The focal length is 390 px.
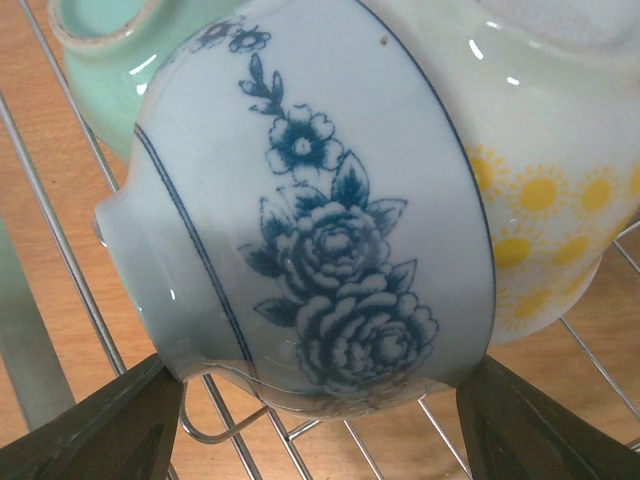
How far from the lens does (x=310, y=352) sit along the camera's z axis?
2.94 inches

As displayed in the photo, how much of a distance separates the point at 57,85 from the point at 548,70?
29.7 centimetres

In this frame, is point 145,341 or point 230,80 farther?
point 145,341

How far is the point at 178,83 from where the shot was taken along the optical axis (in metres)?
0.073

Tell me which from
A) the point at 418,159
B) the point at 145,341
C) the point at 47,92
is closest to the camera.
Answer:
the point at 418,159

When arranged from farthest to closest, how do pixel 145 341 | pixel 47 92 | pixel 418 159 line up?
pixel 47 92 > pixel 145 341 > pixel 418 159

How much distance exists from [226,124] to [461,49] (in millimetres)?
43

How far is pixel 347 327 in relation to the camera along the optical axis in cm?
7.2

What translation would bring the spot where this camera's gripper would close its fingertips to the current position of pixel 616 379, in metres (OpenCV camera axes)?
(0.120, 0.024, 0.061)

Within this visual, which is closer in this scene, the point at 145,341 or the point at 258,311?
the point at 258,311

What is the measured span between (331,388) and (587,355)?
137 mm

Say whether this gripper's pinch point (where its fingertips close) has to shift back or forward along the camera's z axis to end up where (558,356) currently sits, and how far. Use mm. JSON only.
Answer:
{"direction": "forward", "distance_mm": 68}

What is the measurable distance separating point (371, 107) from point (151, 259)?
4.9cm

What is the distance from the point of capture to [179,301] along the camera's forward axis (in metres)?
0.074

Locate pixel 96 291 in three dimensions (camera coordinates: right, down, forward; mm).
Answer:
(-130, 32, 231)

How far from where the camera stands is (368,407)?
8.4 centimetres

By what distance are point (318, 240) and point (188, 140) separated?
0.029m

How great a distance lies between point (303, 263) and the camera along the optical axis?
0.225 ft

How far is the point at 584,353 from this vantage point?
0.161 meters

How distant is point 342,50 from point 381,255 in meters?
0.036

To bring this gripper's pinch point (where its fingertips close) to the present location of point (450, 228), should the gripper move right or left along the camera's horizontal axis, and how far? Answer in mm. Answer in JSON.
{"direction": "right", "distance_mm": 23}

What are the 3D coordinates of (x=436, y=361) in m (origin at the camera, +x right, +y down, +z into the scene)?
(0.024, 0.025, 0.080)

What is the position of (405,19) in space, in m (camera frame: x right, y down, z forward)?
(0.016, -0.038, 0.068)

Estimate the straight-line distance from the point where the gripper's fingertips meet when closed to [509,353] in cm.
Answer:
11.1

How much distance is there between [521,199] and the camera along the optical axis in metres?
0.071

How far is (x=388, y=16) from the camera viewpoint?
6.8 centimetres

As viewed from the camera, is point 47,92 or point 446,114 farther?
point 47,92
